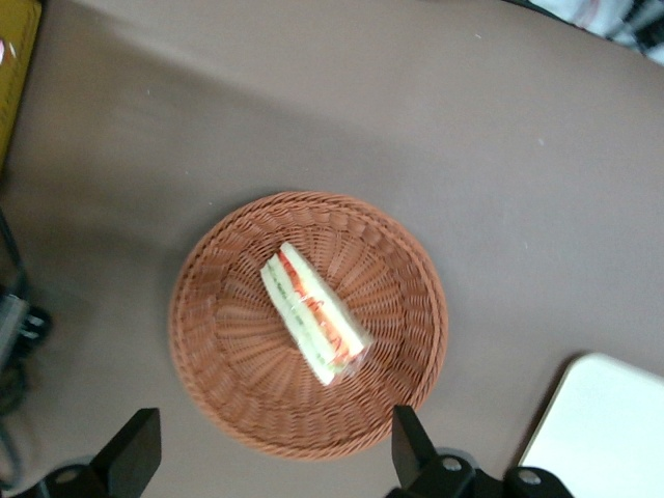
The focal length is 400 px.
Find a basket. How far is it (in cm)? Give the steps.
Position in the image: (240, 385)
Edge pixels: (206, 414), (410, 234)
Apparent span = √((410 - 206)² + (414 - 234)²) = 272 px
Actual span ≈ 29.0 cm
Depth = focal length × actual span / apparent span = 400 × 29.0 / 272 = 42.6 cm
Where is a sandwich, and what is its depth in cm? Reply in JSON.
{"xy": [313, 314], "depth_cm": 37.3}
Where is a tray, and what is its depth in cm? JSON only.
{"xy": [612, 437], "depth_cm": 50.8}
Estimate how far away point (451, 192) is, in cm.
46.5
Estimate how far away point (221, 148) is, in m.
0.45
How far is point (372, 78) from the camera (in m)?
0.45
